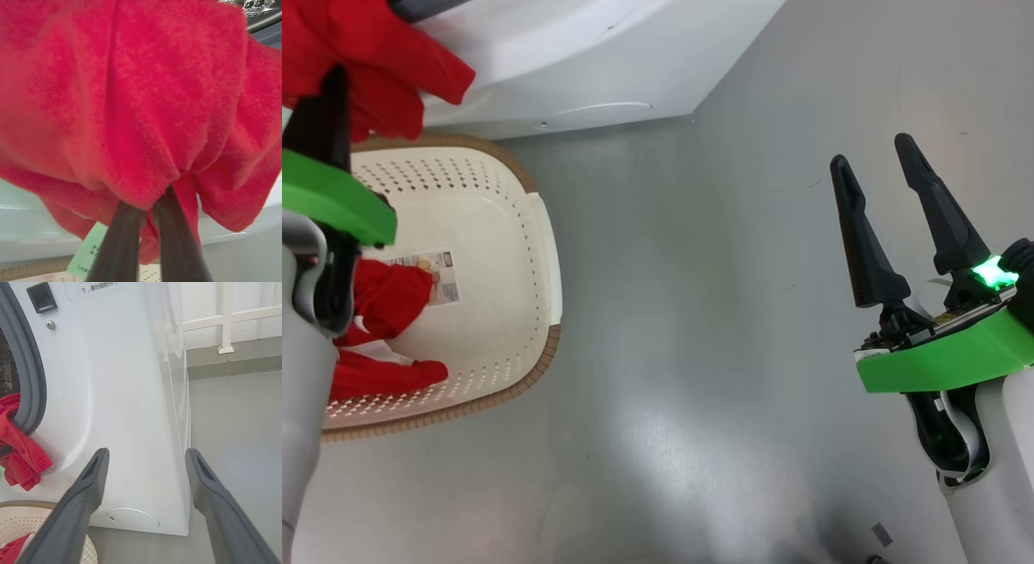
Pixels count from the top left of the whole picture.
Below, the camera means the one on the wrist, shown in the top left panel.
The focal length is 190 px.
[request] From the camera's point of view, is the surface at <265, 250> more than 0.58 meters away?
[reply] No.
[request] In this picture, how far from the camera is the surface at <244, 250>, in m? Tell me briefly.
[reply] 0.370 meters, roughly.
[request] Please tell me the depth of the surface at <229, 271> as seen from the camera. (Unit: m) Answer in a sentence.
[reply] The depth is 0.340 meters.
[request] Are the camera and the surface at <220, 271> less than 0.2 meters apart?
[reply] No.
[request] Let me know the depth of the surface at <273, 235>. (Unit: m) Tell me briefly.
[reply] 0.404 meters or so.
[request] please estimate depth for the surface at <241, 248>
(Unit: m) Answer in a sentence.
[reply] I'd estimate 0.370 meters.
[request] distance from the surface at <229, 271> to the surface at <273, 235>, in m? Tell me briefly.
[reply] Roughly 0.149 meters in a straight line.
